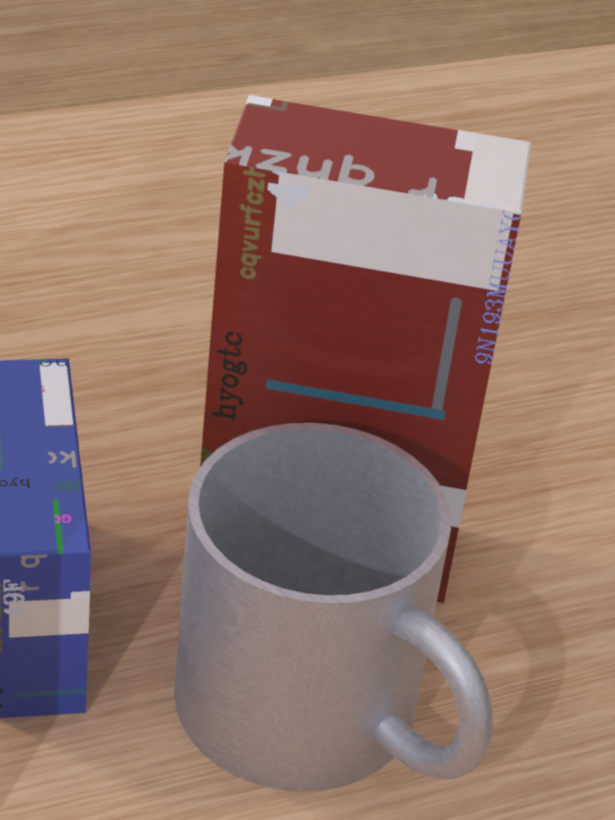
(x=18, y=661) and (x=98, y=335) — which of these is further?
(x=98, y=335)

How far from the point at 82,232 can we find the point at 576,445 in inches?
9.00

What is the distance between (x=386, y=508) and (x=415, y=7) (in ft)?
6.387

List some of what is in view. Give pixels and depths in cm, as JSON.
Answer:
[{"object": "box", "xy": [362, 282], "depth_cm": 57.9}]

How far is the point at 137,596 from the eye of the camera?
64.7cm

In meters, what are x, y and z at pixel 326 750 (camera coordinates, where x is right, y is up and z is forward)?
(0.006, -0.103, 0.579)

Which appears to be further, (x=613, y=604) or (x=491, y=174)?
(x=613, y=604)

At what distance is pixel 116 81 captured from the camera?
225.7 centimetres

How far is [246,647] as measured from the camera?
1.824 feet

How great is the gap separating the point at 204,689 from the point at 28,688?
0.185 ft

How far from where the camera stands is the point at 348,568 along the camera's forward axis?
2.061 feet

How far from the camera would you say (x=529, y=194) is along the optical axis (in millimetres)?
862

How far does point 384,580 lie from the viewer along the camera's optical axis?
0.621 meters

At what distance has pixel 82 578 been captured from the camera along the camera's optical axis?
1.858 feet

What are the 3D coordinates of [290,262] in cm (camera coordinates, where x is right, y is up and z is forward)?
(-0.5, 4.5, 57.9)

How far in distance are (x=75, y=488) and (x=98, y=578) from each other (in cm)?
8.0

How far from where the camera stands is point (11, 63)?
226.5cm
